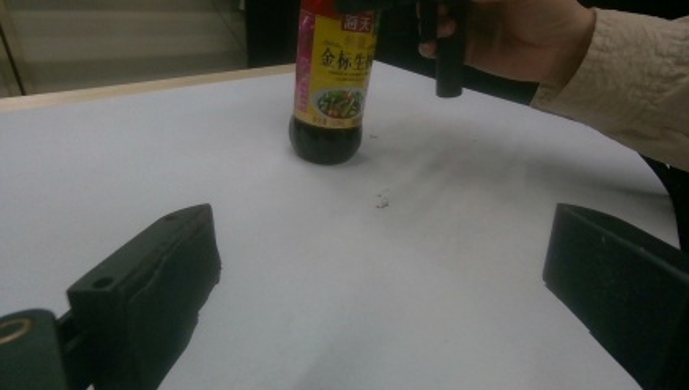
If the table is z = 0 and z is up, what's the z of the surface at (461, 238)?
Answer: 0.0 in.
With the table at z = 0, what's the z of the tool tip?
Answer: 3.1 in.
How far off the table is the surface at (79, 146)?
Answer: 0.0 in.
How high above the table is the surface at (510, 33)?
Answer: 4.8 in.
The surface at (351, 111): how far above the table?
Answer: 2.0 in.
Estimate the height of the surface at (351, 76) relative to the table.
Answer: 3.1 in.
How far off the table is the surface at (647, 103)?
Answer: 3.6 in.
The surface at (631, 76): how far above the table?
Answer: 4.3 in.
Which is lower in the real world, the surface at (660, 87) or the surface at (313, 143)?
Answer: The surface at (313, 143).
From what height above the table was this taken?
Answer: 5.7 in.
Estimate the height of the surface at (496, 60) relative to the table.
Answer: 3.9 in.
